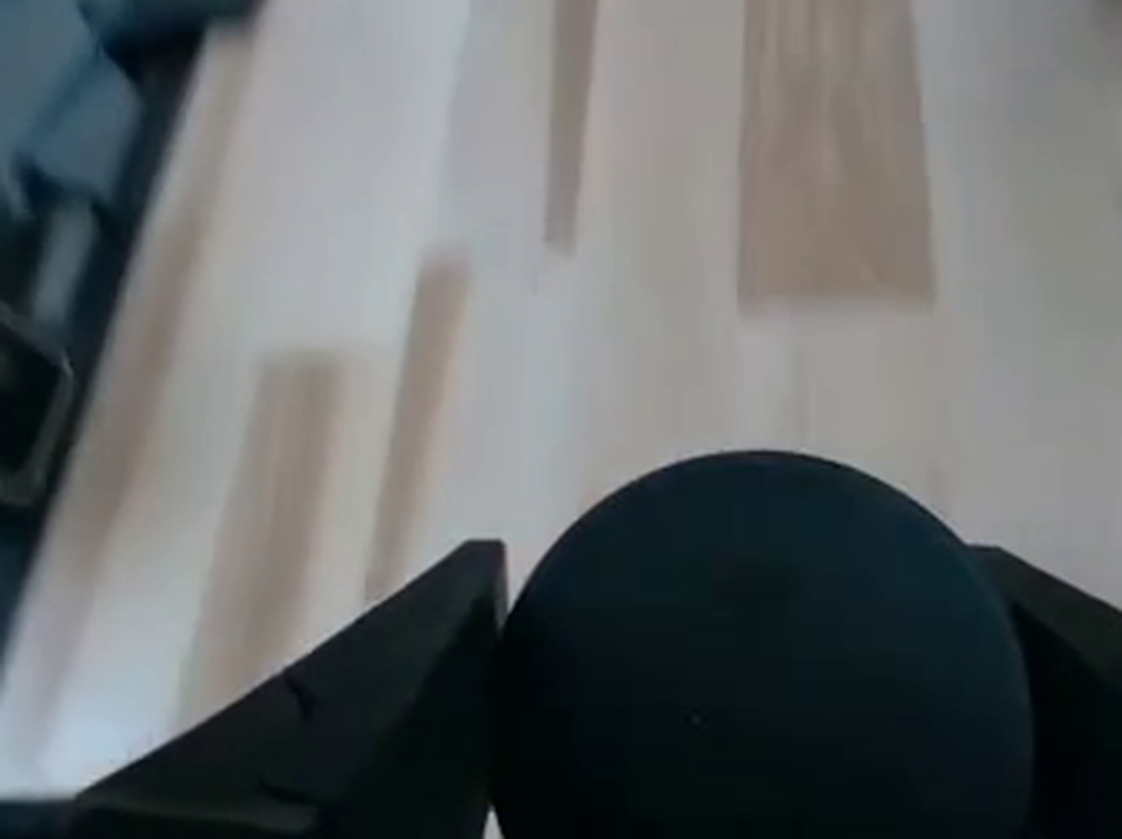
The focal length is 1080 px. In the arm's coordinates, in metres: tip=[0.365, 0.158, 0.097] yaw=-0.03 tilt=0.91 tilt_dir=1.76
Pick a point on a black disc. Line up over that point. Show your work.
Black disc: pixel (758, 688)
Where the gripper would land: (738, 591)
Offset right in the image ≈ 0.004 m
Offset up in the image ≈ -0.015 m
Image right, in the arm's axes = (cos(yaw), sin(yaw)) = (cos(-0.03), sin(-0.03)) = (1.000, -0.030)
Image up, in the arm's axes = (-sin(yaw), cos(yaw)) = (0.030, 1.000)
Move = offset right * image right + offset up * image up = 0.004 * (1.000, -0.030) + (-0.015) * (0.030, 1.000) = (0.004, -0.015) m
Goal = tip + move = (0.365, 0.158) + (0.004, -0.015) = (0.369, 0.143) m
Distance to move = sqrt(0.004^2 + (-0.015)^2) = 0.016 m
Lined up to begin with (within 0.02 m)? 0.016 < 0.02, so yes
